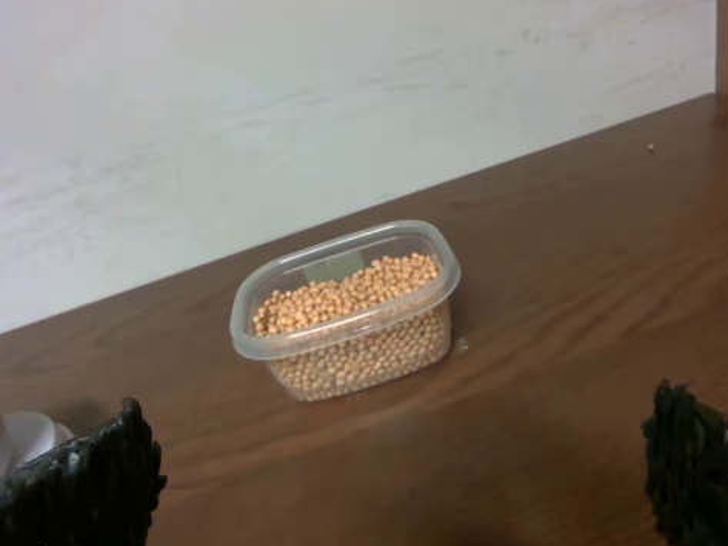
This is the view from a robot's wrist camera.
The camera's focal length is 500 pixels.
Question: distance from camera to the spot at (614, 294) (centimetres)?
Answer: Roughly 36.0 cm.

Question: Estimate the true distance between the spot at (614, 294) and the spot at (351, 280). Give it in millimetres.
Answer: That's roughly 197 mm.

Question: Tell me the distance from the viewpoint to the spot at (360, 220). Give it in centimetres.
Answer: I'd estimate 60.9 cm.

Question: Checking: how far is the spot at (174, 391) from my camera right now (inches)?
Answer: Maybe 16.7 in.

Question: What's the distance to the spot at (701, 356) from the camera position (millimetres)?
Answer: Roughly 292 mm from the viewpoint.

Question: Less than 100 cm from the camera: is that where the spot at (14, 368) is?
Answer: Yes

